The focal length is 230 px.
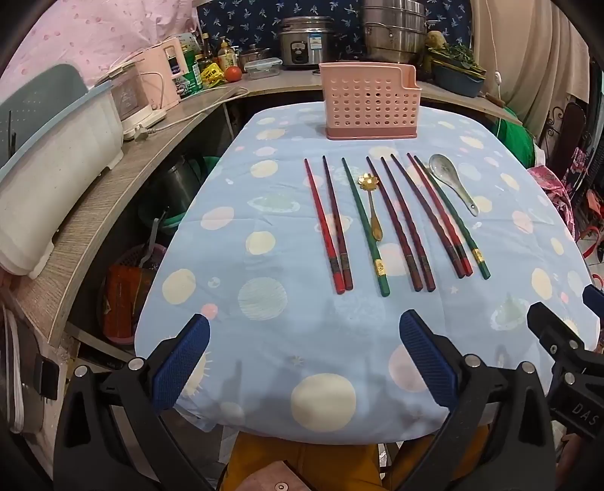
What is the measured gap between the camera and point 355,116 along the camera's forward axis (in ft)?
1.202

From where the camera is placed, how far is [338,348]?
0.183m

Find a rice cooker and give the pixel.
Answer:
(303, 44)

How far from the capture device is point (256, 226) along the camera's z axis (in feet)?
0.924

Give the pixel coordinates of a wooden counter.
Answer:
(93, 212)

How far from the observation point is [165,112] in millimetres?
477

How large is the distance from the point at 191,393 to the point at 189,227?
0.712ft

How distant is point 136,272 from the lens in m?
0.418

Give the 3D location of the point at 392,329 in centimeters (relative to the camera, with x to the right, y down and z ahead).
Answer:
(8.0, 7.6, 18.7)

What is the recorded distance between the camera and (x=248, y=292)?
8.93 inches

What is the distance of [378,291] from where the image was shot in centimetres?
21.2

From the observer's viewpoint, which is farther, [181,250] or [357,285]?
[181,250]

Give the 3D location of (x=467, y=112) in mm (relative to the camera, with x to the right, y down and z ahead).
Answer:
(588, -475, 573)

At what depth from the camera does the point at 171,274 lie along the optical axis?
250 mm

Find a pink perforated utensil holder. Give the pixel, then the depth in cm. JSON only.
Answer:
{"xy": [369, 102], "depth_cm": 34.3}

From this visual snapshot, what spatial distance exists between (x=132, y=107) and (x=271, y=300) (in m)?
0.749

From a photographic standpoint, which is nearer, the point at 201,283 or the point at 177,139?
the point at 201,283

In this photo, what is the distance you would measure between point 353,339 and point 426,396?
0.086 m

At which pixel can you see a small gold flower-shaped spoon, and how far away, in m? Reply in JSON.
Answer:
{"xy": [372, 203], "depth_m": 0.287}

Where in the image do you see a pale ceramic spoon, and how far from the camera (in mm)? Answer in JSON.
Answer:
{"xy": [451, 181], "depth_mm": 298}

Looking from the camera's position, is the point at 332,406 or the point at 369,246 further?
the point at 369,246

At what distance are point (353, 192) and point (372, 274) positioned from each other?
0.414 ft
